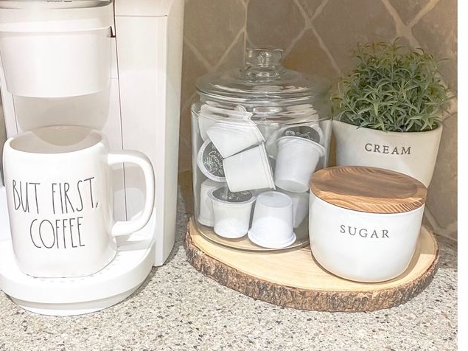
How about the glass jar @ (257, 153), does it exceed 0.07 meters across? Answer: Yes.
Does a 0.07 meters opening suffice to grasp the white ceramic mug @ (66, 199) across its width? Answer: No.
The length of the glass jar @ (257, 153) is what? Measure in m. Answer: About 0.203 meters.
What's the span of the coffee maker drip tray @ (80, 287) along its longest direction? Measure in m. Answer: About 0.140 meters.
Depth estimate for the glass jar @ (257, 153), please. Measure in m. Answer: About 0.797 meters.
